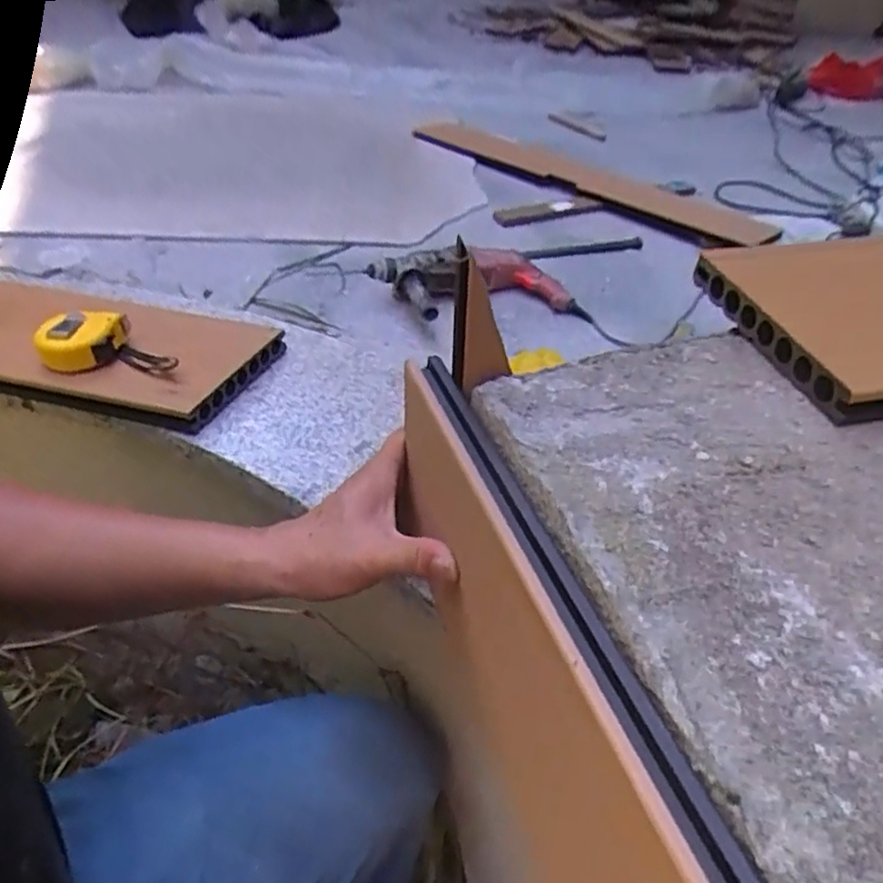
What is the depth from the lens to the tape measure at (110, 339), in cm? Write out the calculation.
Edges: (38, 356), (177, 358)
Real size across the line of sight ≈ 12.6 cm
Apparent size = √((177 - 38)² + (358 - 356)²) = 139 px
Focal length ≈ 700 px
Distance from the camera = focal length · real size / apparent size = 700 · 12.6 / 139 = 63.5 cm
